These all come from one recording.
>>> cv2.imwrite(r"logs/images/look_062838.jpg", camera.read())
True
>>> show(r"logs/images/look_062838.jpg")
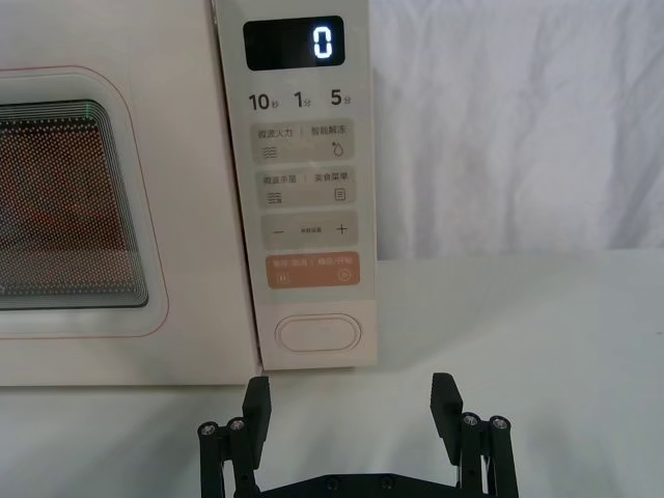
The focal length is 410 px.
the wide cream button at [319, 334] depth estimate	10.7 inches
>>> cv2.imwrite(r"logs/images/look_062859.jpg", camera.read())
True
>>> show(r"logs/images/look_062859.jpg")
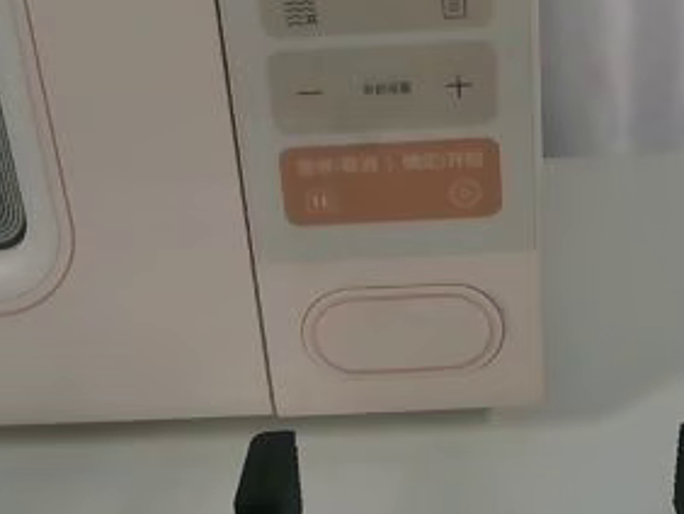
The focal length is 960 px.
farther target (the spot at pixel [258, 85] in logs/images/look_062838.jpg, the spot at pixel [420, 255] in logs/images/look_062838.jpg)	the spot at pixel [420, 255] in logs/images/look_062838.jpg
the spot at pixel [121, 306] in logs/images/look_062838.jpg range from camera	10.7 inches
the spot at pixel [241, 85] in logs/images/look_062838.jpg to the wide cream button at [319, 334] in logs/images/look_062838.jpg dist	6.3 inches
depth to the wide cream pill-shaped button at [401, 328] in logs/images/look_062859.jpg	10.8 inches
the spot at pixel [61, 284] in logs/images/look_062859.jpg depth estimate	11.1 inches
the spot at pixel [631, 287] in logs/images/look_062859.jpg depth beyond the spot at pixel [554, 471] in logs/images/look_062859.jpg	3.3 inches
